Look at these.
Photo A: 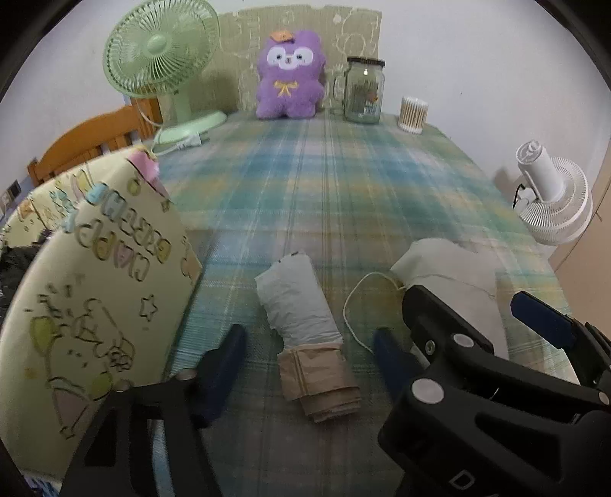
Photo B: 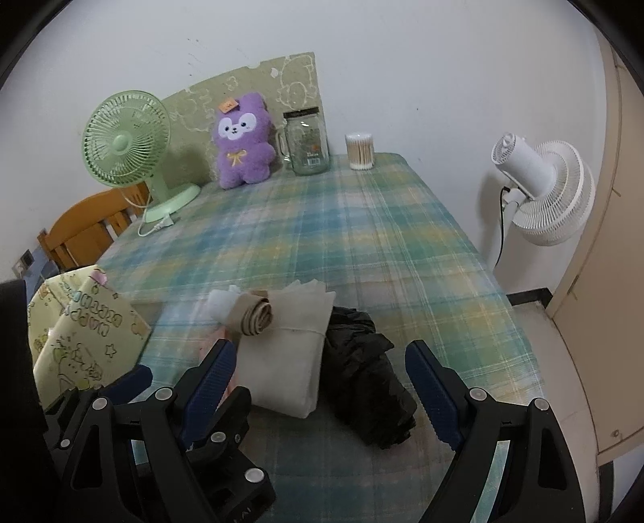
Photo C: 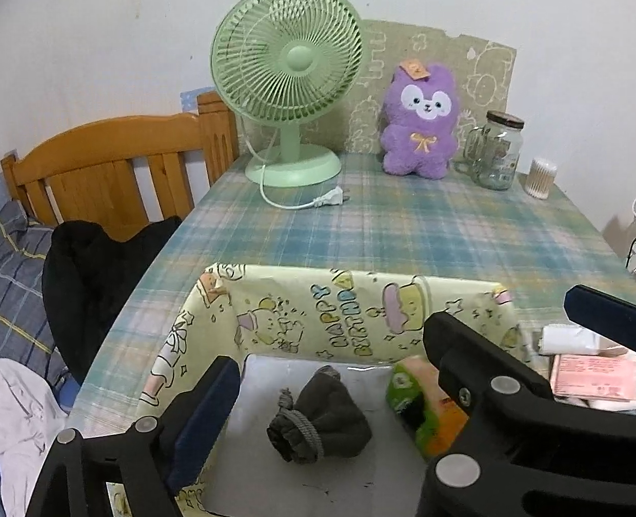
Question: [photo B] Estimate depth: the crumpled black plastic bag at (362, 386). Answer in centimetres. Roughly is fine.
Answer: Estimated at 13 centimeters.

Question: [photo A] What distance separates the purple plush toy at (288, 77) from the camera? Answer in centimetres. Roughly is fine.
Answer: Looks like 34 centimeters.

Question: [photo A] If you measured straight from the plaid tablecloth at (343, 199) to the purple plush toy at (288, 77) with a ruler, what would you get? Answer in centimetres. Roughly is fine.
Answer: Around 33 centimeters, point to point.

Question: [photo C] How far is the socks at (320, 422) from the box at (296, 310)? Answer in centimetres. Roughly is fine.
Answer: Around 7 centimeters.

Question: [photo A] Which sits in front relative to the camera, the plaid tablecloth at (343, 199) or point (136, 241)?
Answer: Should be point (136, 241).

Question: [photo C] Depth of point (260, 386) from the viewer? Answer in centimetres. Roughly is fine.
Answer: It's about 23 centimeters away.

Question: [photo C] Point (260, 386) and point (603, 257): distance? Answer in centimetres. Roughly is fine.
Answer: Somewhere around 53 centimeters.

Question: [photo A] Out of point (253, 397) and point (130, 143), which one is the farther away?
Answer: Point (130, 143), it's more distant.

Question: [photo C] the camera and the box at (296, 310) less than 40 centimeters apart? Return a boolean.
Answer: true

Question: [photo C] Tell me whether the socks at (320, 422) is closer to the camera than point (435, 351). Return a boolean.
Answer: false

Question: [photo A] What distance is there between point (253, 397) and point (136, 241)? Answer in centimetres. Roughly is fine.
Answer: Close to 9 centimeters.

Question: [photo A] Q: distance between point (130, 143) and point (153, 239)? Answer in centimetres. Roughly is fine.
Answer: ~72 centimeters

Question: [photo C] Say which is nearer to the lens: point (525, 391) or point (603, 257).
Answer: Point (525, 391) is nearer the lens.

